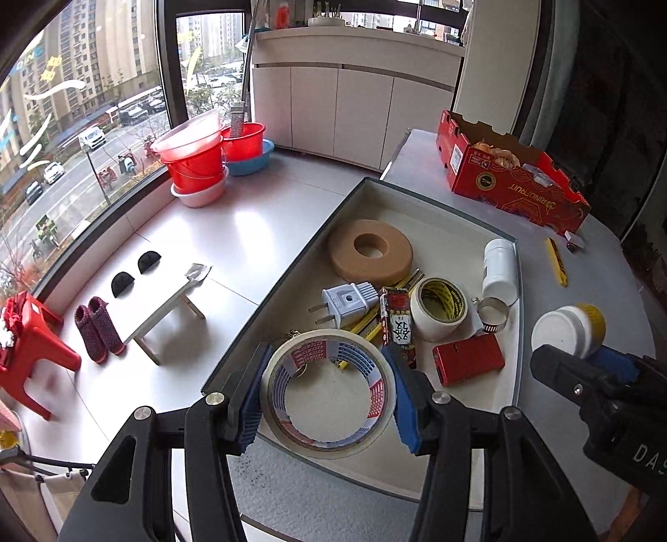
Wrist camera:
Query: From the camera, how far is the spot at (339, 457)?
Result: 7.8 centimeters.
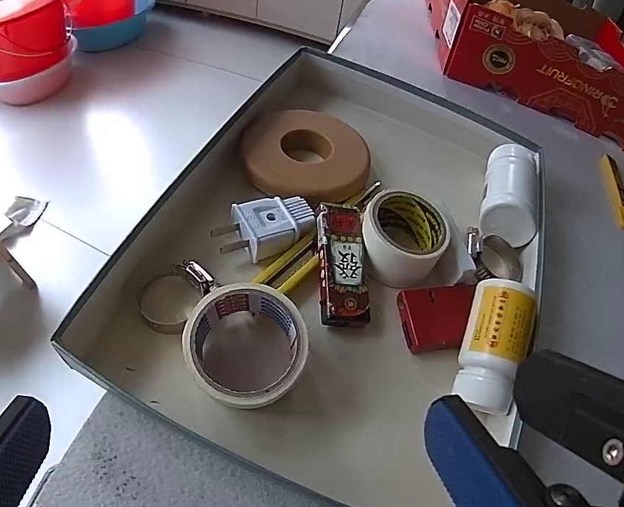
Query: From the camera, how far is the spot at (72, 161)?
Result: 97.8 centimeters.
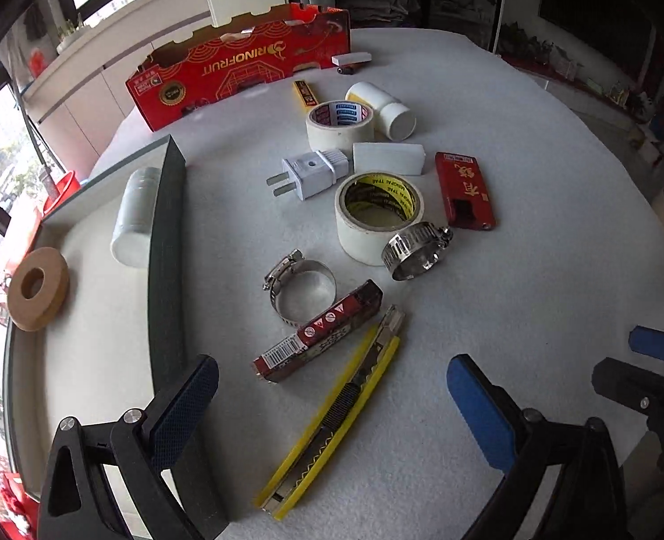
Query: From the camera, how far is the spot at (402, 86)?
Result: 26.3 centimeters.
